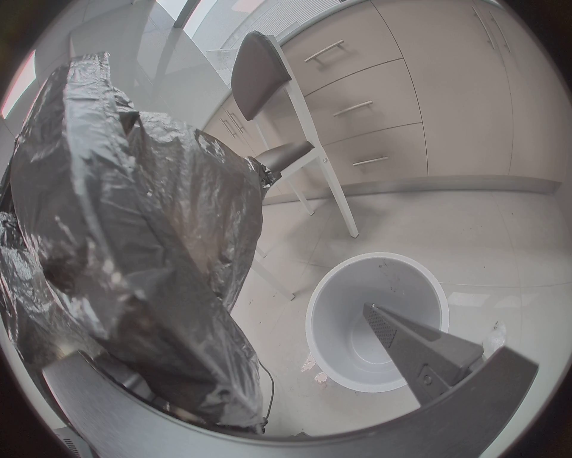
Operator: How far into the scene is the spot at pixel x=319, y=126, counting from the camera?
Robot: Maybe 0.563m.
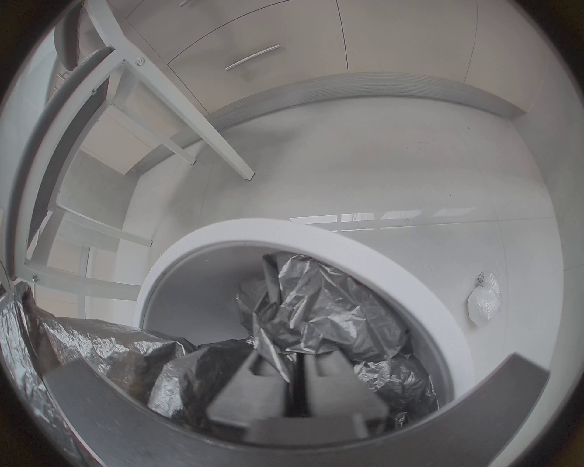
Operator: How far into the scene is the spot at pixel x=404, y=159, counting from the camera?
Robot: Maybe 0.299m.
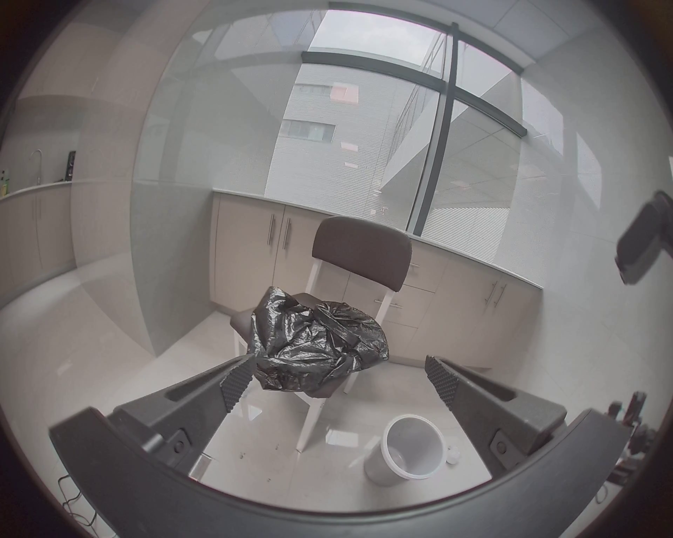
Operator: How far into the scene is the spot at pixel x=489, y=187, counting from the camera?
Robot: Maybe 1.096m.
